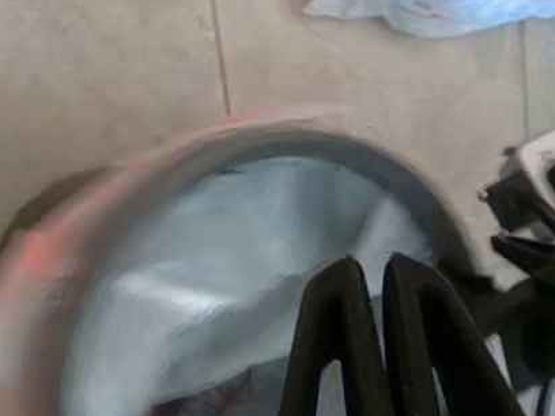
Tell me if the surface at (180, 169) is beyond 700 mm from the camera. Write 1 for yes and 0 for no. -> 0
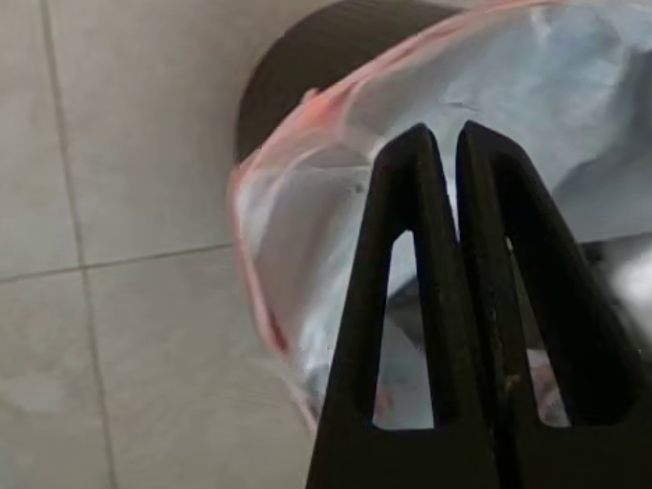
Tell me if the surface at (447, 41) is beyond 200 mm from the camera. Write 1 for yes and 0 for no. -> 1
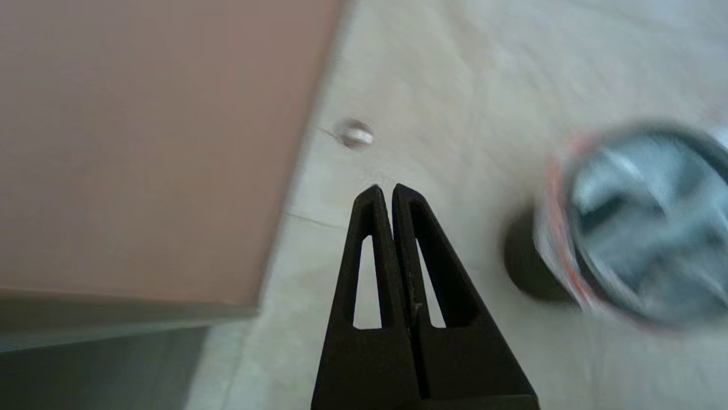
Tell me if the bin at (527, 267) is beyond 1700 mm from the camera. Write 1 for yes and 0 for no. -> 0
